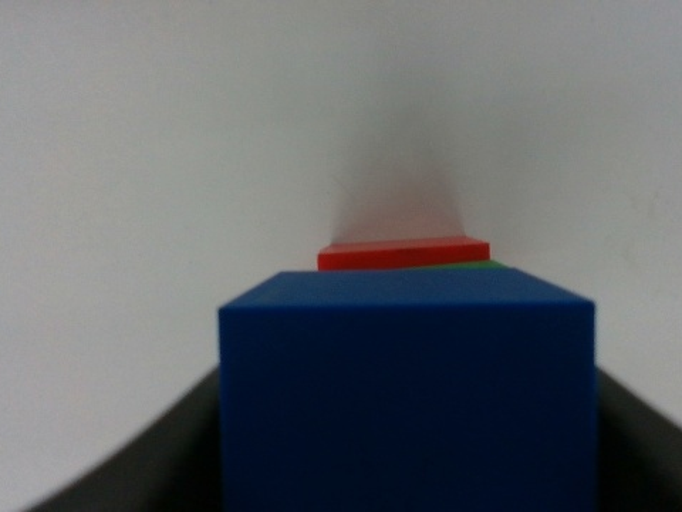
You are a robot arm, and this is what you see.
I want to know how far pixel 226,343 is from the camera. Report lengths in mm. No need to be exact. around 116 mm
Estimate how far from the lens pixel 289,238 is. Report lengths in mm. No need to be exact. around 220 mm
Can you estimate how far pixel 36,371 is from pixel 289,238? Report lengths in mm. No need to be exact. around 95 mm
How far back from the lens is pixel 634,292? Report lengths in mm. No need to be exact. around 225 mm
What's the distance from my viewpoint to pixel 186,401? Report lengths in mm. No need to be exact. around 102 mm
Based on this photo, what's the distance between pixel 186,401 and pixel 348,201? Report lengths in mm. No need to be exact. around 129 mm
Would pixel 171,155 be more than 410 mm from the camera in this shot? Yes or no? no
